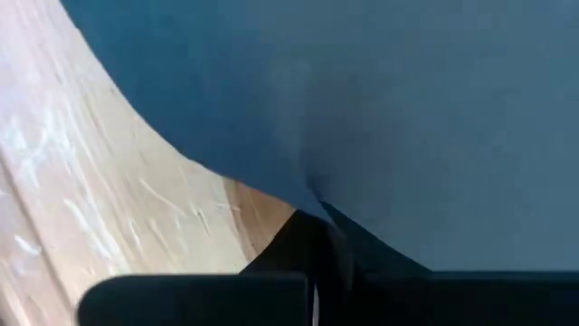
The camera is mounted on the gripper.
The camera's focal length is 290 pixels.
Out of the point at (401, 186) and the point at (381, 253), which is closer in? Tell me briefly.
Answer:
The nearer one is the point at (381, 253).
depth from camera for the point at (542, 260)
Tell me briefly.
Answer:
I'd estimate 125 mm.
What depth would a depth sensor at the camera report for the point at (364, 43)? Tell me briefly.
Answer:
Approximately 98 mm.
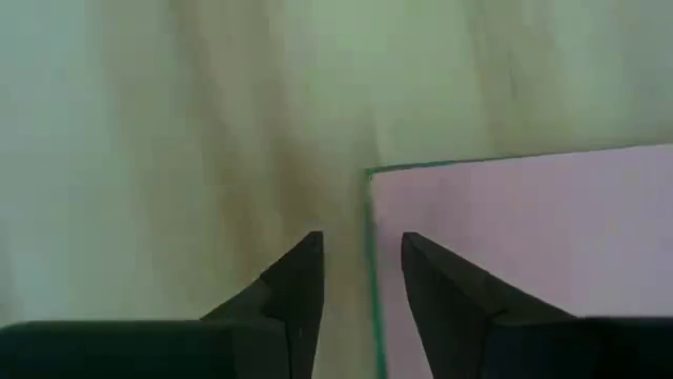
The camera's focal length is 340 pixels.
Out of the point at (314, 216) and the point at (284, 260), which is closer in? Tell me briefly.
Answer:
The nearer one is the point at (284, 260).
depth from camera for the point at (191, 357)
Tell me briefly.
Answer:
I'd estimate 36 mm.
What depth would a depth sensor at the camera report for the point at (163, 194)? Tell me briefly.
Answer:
Approximately 121 mm.
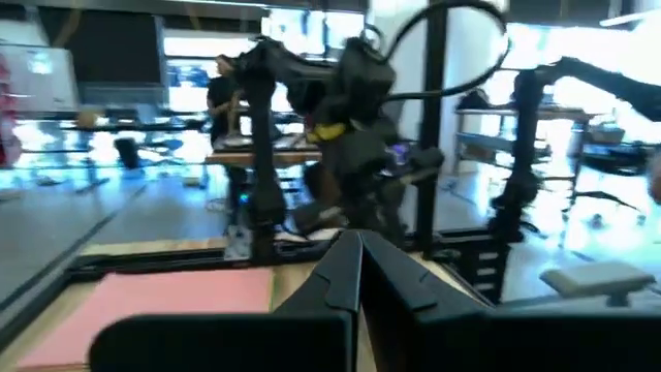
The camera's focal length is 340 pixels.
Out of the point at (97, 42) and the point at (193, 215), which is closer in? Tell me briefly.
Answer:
The nearer one is the point at (193, 215).
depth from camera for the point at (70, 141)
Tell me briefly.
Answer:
I'd estimate 4029 mm.
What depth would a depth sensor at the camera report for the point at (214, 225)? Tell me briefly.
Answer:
Approximately 2909 mm.
